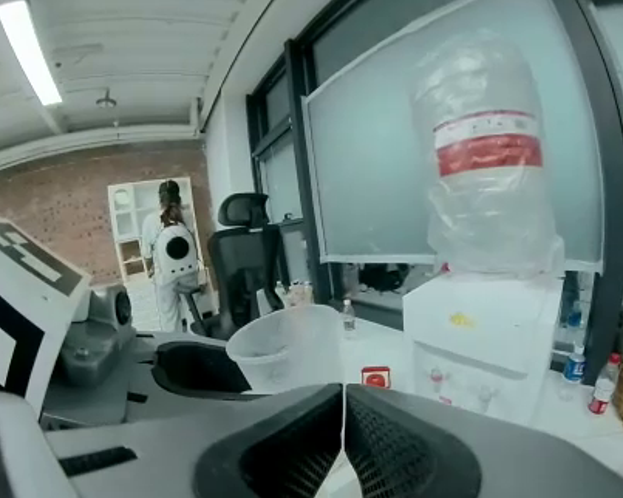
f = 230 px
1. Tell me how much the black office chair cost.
Can't tell from the photo.
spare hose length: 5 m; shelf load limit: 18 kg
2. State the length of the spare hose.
5 m
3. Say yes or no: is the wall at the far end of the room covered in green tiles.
No, it's brick.
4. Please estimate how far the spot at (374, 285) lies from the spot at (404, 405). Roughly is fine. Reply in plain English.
Straight-line distance, the spot at (374, 285) to the spot at (404, 405): 153 centimeters.
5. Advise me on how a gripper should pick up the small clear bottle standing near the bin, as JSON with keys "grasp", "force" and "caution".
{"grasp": "close the fingers around the sides of the body", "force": "gentle", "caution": "keep it upright and avoid crushing the thin plastic"}
